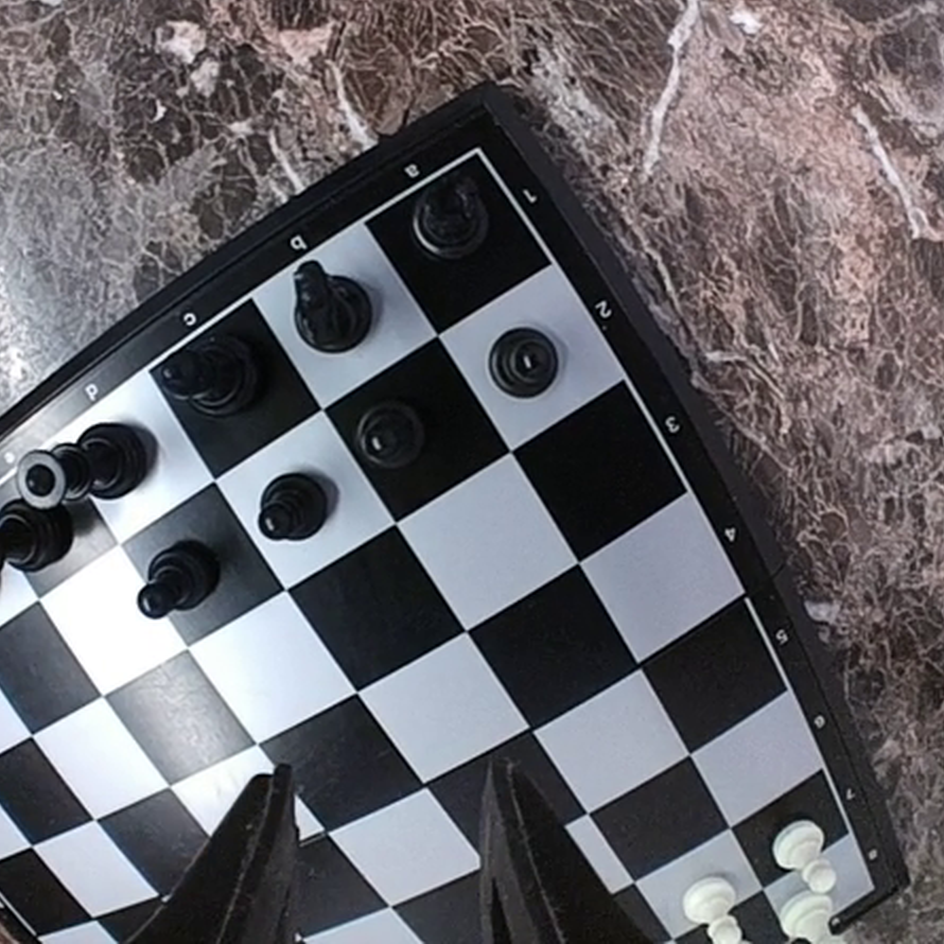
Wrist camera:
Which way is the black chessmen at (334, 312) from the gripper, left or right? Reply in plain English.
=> Left, judging by the image.
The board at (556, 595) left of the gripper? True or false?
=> false
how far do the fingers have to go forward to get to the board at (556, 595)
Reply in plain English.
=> 74 mm.
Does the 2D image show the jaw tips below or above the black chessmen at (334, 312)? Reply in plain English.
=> The jaw tips appear below the black chessmen at (334, 312) in the 2D image.
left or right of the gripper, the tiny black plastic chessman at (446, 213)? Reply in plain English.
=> Going by the photo, right.
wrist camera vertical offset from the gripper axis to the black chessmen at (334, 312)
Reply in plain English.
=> Moving 46 mm up aligns it.
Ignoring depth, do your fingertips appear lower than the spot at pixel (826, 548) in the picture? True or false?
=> True.
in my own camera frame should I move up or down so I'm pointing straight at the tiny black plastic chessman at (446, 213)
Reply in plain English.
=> Up, in the image.
